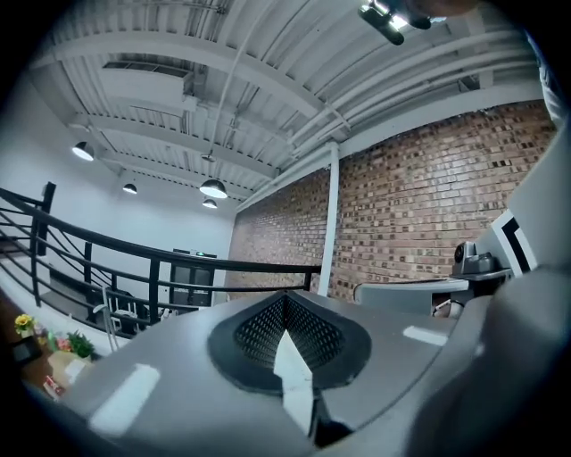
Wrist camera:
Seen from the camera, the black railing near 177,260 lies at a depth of 0.81 meters.
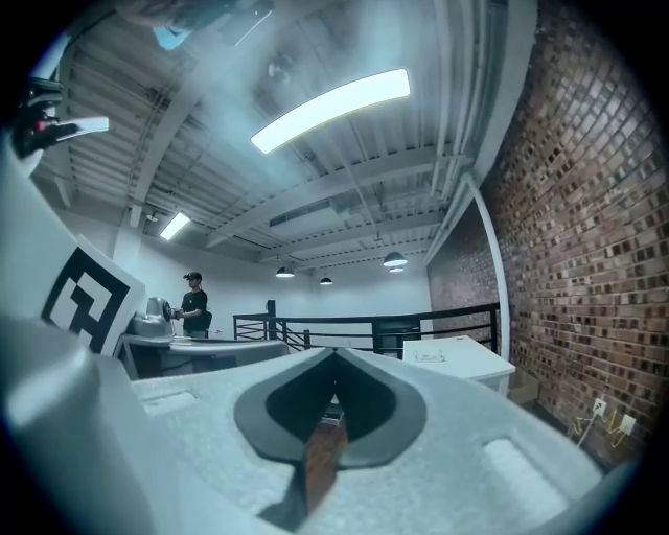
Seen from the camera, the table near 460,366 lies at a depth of 0.67 meters.
